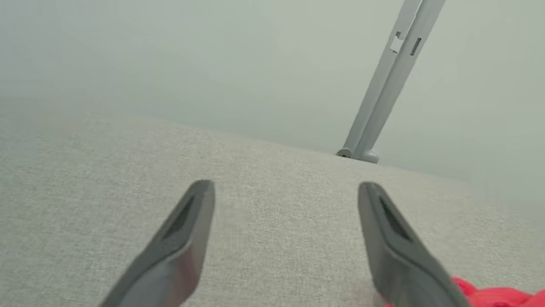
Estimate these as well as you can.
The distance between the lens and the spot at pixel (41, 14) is 65 cm.
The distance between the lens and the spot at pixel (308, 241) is 32 cm.
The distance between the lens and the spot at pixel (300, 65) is 72 cm.
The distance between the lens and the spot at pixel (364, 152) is 84 cm.
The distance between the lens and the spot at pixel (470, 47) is 72 cm.
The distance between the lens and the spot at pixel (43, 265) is 23 cm.
